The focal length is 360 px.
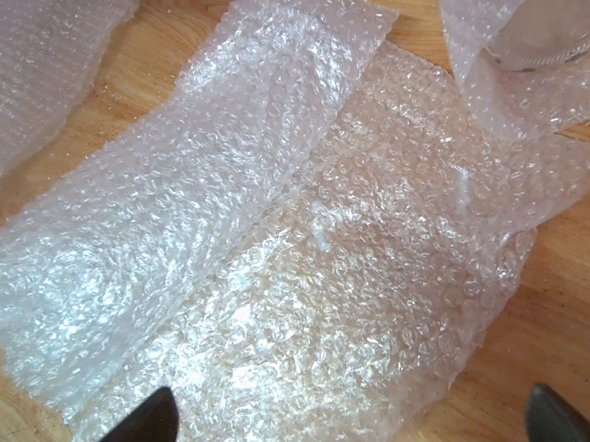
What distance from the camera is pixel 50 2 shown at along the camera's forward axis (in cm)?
39.0

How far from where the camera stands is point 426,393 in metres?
0.177

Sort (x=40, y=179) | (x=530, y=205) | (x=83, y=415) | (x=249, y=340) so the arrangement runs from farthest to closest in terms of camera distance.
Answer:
(x=40, y=179)
(x=83, y=415)
(x=249, y=340)
(x=530, y=205)

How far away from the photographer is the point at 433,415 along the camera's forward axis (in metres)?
0.173

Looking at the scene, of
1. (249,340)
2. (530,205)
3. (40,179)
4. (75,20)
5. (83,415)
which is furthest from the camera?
(75,20)

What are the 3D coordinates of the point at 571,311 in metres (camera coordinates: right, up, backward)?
(0.139, -0.043, -0.162)

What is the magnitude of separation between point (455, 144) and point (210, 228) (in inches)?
6.53

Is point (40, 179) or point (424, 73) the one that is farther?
point (40, 179)

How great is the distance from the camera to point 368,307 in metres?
0.199

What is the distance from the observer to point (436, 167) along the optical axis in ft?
0.678

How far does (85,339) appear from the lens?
26.0 centimetres

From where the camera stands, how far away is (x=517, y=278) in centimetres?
17.4

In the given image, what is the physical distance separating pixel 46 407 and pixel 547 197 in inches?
12.77

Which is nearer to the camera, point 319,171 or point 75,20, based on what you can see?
point 319,171

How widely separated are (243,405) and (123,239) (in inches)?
5.22

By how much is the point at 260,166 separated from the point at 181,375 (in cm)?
12.8

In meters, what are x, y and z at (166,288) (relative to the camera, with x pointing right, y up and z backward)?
(-0.079, -0.039, -0.248)

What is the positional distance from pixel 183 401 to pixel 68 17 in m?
0.361

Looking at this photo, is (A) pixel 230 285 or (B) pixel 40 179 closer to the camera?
(A) pixel 230 285

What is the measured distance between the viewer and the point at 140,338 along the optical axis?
0.807 ft

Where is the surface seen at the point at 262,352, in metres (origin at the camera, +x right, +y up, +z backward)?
(-0.017, -0.070, -0.214)

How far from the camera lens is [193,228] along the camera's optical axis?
9.98 inches

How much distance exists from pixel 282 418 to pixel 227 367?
42 mm
